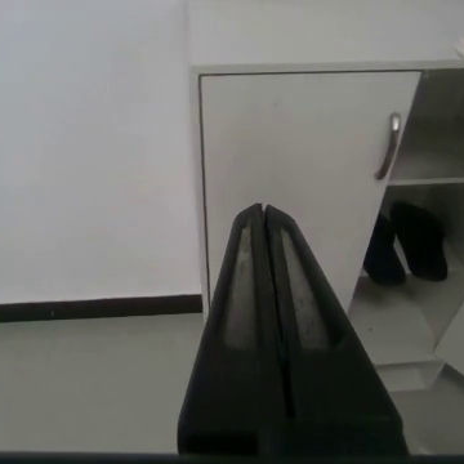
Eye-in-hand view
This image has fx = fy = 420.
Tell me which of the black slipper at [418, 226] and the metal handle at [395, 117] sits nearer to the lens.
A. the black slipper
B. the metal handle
B. the metal handle
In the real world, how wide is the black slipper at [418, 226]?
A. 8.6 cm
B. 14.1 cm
A. 8.6 cm
